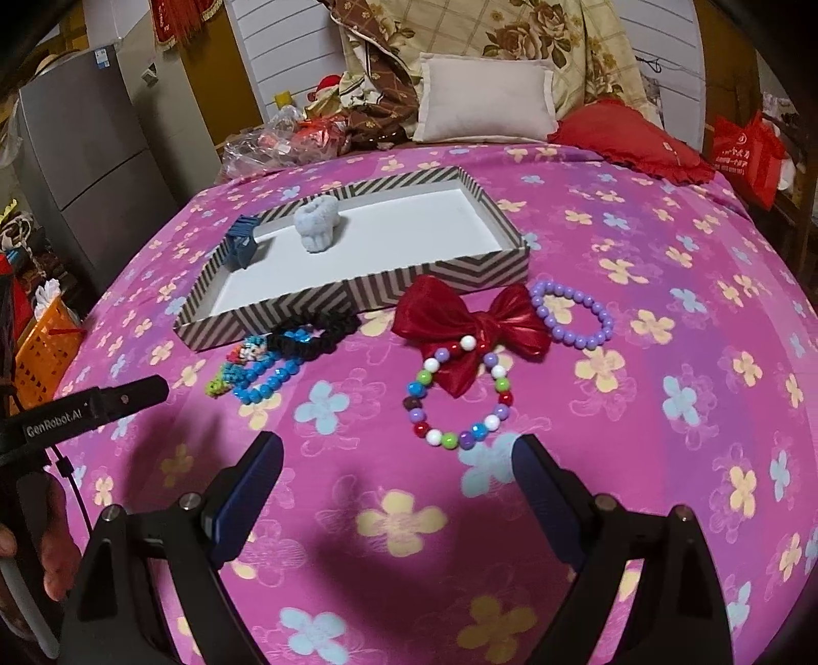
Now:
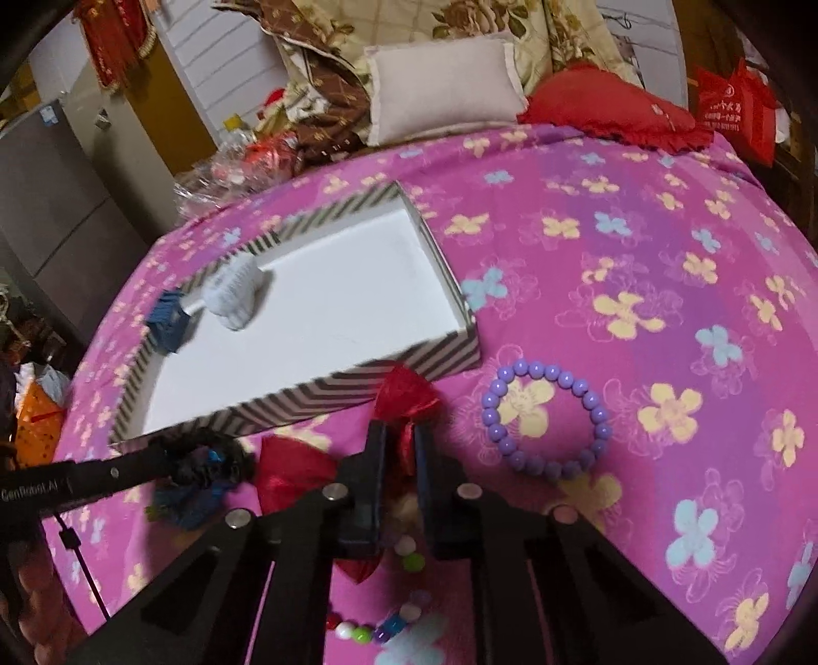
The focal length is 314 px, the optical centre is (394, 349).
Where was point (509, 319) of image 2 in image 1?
[543, 261]
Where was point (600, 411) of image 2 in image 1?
[606, 316]
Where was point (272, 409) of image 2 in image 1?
[377, 288]
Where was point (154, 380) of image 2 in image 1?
[220, 287]
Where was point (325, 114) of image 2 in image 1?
[378, 106]
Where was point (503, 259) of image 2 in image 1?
[537, 229]
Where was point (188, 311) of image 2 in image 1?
[257, 240]
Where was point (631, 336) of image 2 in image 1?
[624, 283]
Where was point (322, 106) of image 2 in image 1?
[375, 98]
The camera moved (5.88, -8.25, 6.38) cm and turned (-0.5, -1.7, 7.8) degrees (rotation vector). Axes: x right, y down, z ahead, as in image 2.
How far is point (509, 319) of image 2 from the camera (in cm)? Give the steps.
In image 1: (543, 261)
Lens distortion: too large to triangulate
Estimated depth: about 18.9 cm
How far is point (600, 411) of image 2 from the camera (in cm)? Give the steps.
In image 1: (606, 316)
Lens distortion: too large to triangulate
Estimated depth: about 12.9 cm
